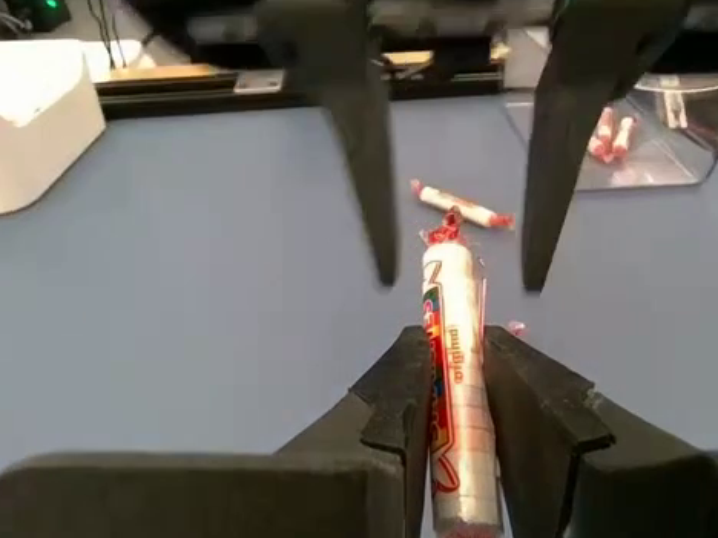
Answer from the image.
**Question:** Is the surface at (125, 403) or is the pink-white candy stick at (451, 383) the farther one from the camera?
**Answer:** surface at (125, 403)

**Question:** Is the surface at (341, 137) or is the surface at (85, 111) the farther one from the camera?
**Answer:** surface at (85, 111)

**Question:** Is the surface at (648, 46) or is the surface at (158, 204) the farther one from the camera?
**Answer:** surface at (158, 204)

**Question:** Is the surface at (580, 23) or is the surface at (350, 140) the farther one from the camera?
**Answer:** surface at (350, 140)

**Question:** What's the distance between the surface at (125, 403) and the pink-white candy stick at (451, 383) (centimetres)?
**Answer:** 22.7

